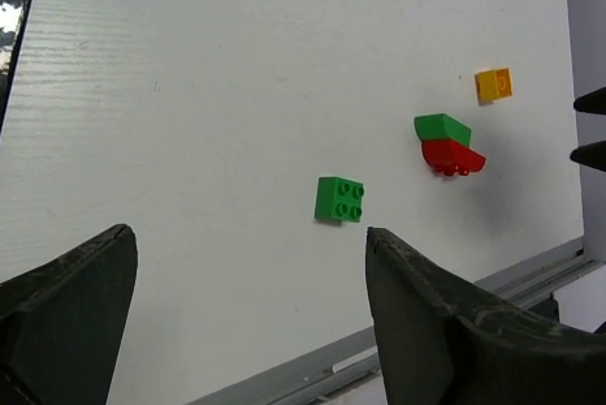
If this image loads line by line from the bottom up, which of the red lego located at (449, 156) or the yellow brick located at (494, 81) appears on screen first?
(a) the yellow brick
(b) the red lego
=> (b)
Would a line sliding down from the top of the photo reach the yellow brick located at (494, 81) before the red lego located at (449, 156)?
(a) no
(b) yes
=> (b)
